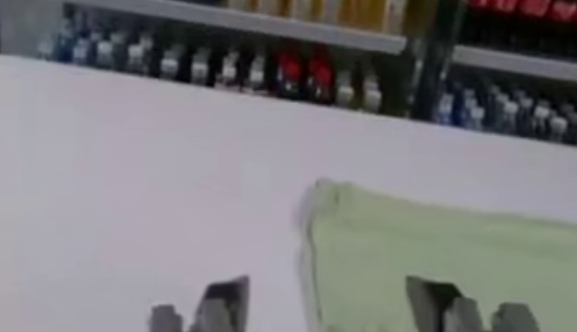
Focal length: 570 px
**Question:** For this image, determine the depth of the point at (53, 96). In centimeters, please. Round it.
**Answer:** about 58 centimeters

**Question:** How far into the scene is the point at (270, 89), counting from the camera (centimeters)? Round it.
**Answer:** about 141 centimeters

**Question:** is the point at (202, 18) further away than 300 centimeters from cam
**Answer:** no

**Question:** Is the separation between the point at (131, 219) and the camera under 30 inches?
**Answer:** yes

